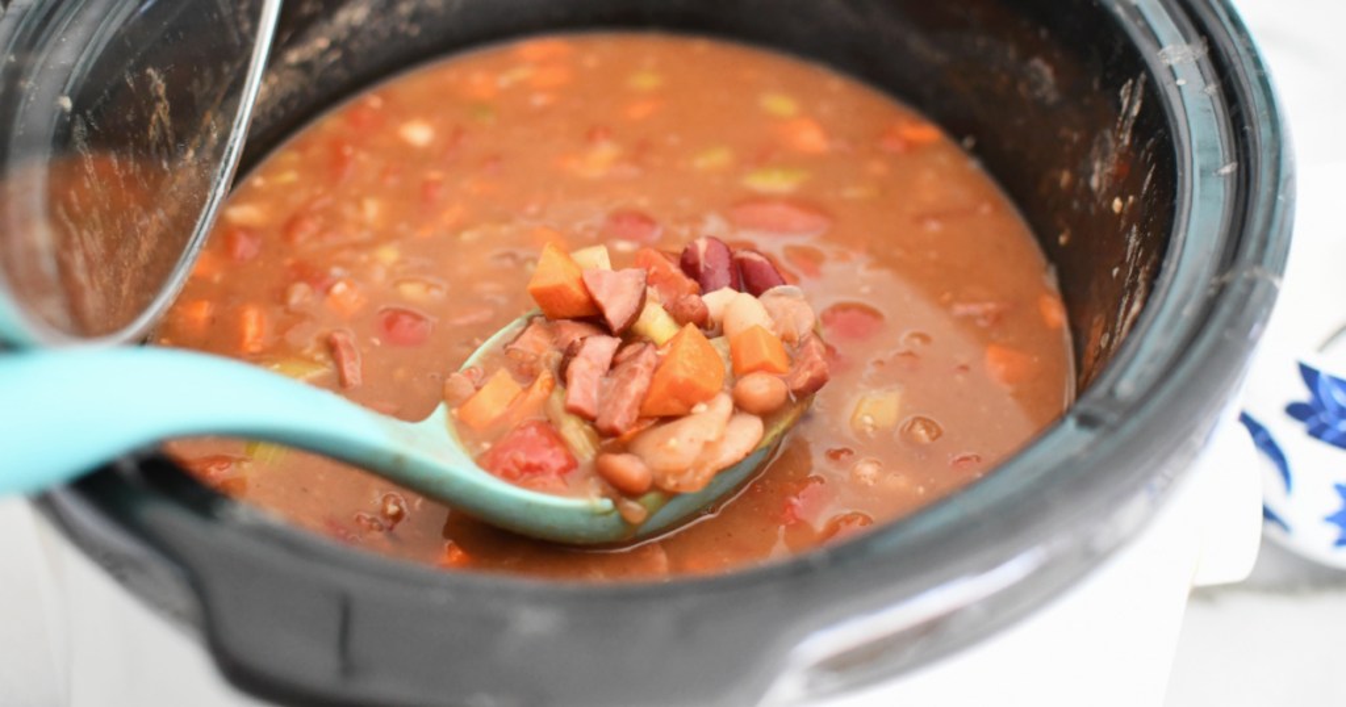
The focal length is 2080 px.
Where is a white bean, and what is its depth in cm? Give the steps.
Pixel: (681, 439)
Edge pixels: (647, 465), (732, 402)
Apparent size = sqrt((732 - 647)^2 + (465 - 402)^2) = 106 px
Physical size ≈ 2.3 cm
Distance = focal length * physical size / apparent size = 2080 * 2.3 / 106 = 45.1 cm
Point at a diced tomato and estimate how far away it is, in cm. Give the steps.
Pixel: (529, 454)
Edge pixels: (479, 460), (572, 454)
Apparent size = sqrt((572 - 479)^2 + (460 - 454)^2) = 93 px
Physical size ≈ 2.1 cm
Distance = focal length * physical size / apparent size = 2080 * 2.1 / 93 = 47.0 cm
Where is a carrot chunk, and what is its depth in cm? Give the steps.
Pixel: (684, 376)
Edge pixels: (656, 417), (709, 339)
Apparent size = sqrt((709 - 656)^2 + (417 - 339)^2) = 94 px
Physical size ≈ 2.0 cm
Distance = focal length * physical size / apparent size = 2080 * 2.0 / 94 = 44.3 cm
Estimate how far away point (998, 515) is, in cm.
38.2
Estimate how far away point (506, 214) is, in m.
0.57
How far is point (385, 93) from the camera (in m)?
0.62
